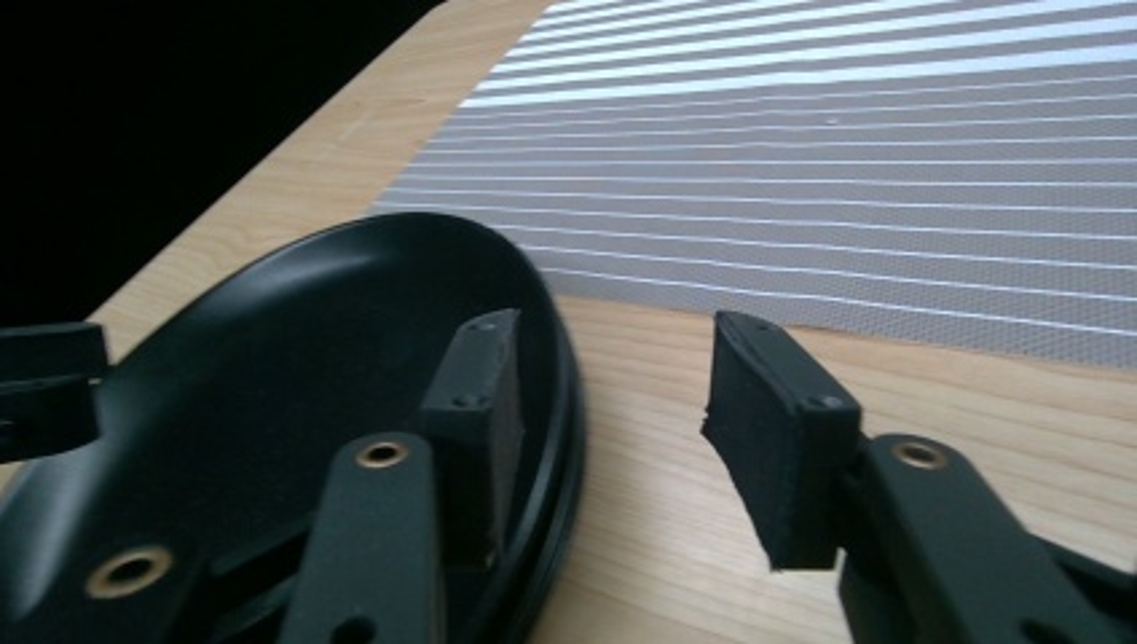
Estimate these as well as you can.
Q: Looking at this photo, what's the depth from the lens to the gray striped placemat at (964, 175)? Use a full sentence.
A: The gray striped placemat at (964, 175) is at a depth of 8.5 in.
